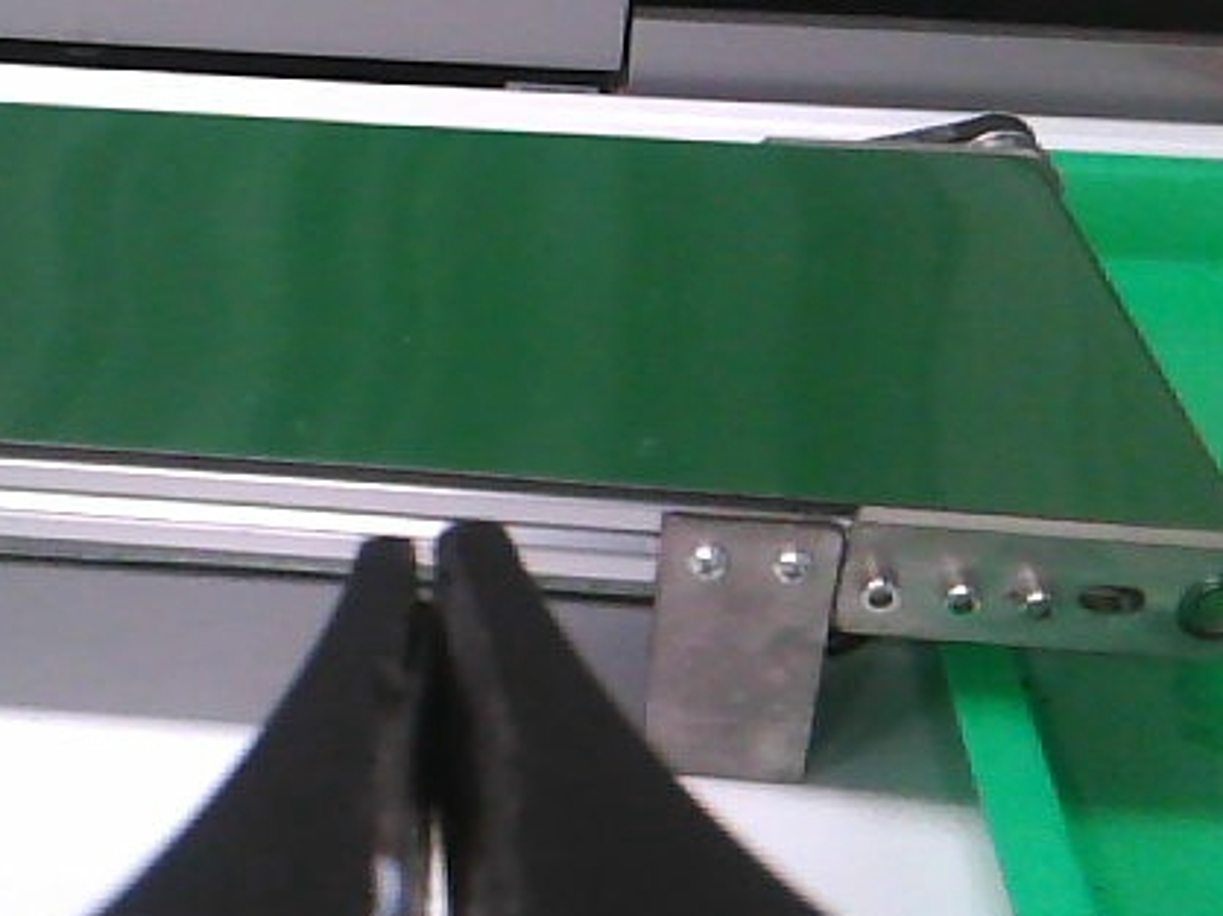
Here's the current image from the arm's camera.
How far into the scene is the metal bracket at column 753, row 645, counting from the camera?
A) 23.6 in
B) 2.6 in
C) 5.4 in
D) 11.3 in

D) 11.3 in

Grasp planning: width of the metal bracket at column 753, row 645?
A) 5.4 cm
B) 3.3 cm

B) 3.3 cm

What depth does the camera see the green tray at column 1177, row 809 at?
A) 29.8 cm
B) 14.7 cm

A) 29.8 cm

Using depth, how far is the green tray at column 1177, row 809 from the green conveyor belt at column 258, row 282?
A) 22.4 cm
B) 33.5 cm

A) 22.4 cm

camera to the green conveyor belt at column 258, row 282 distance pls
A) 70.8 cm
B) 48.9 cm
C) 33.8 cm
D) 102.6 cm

C) 33.8 cm

